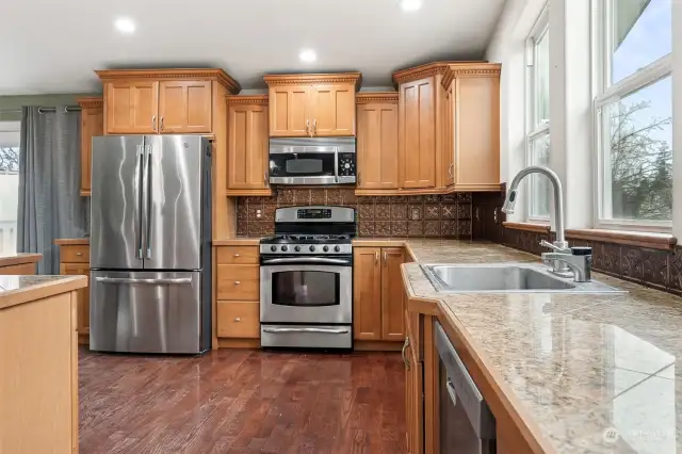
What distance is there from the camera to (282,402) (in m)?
2.60

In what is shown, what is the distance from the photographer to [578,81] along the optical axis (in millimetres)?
1978

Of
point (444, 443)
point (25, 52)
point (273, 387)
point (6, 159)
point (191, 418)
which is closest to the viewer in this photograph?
point (444, 443)

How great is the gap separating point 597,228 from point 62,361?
2138 mm

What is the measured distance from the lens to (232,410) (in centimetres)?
249

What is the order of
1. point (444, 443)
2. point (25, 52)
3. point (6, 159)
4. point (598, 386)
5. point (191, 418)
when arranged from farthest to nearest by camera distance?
point (6, 159)
point (25, 52)
point (191, 418)
point (444, 443)
point (598, 386)

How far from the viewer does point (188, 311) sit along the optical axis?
3545mm

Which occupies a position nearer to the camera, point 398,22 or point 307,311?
point 398,22

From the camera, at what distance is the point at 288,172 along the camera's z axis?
393 cm

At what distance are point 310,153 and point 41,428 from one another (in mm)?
2891

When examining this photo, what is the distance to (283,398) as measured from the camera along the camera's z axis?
105 inches

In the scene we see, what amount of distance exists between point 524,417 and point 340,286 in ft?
10.4

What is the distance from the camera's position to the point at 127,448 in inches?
81.9

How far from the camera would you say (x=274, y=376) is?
305 cm

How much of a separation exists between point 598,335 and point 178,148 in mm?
3327

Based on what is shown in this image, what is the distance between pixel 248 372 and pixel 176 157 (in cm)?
174

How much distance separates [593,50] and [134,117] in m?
3.39

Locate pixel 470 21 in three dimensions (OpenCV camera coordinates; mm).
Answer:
(875, -1387, 3027)

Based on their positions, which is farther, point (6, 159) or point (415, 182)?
point (6, 159)

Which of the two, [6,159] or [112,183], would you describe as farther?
[6,159]

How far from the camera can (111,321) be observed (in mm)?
3600

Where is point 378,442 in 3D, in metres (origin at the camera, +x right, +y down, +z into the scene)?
(0.18, 1.02, 2.12)

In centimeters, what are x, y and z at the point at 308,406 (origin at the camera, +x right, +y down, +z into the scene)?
(-18, 102, 254)
